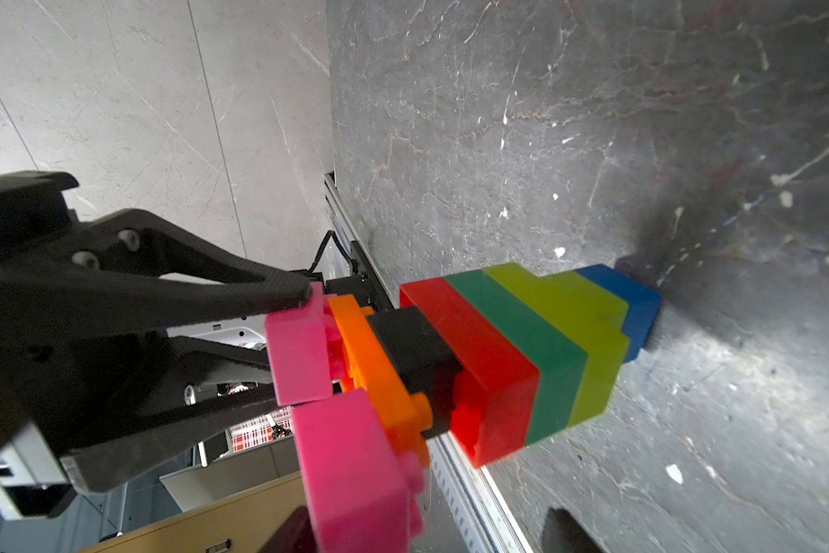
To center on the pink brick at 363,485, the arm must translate left.
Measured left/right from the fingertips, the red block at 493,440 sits 2 centimetres right.
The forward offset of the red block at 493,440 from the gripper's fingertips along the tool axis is 3 centimetres.
